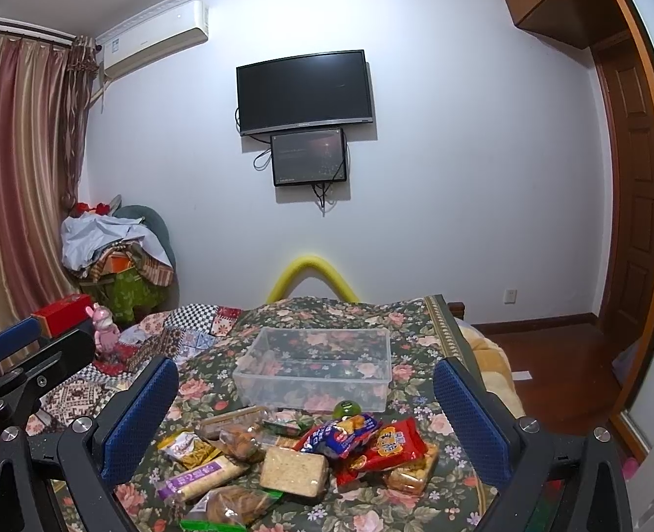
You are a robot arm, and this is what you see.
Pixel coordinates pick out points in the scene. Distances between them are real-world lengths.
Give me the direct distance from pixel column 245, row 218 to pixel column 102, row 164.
~1.28 m

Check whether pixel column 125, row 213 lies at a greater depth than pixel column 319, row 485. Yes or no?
yes

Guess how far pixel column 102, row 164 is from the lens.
~1.71 m

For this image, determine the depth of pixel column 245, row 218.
~1.72 m

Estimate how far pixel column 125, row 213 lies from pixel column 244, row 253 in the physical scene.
~0.90 m

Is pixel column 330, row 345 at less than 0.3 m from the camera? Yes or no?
no

